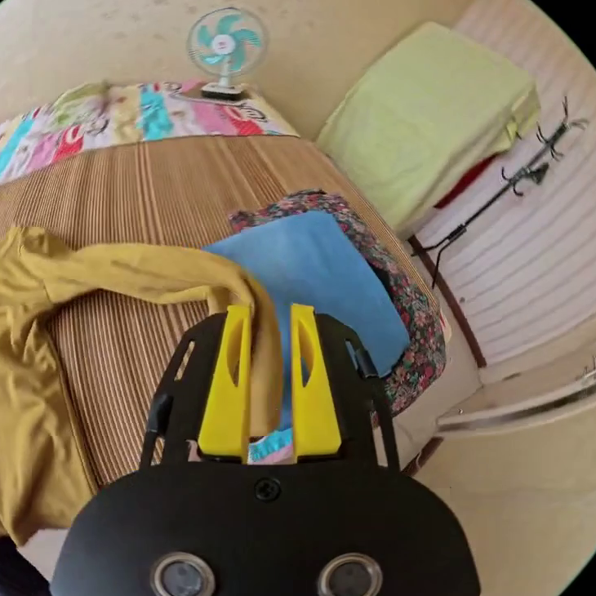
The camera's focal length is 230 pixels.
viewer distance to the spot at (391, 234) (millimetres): 705
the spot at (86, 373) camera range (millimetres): 271
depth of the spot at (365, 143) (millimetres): 1658
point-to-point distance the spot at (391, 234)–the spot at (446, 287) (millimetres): 1867
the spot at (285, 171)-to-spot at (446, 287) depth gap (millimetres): 1389
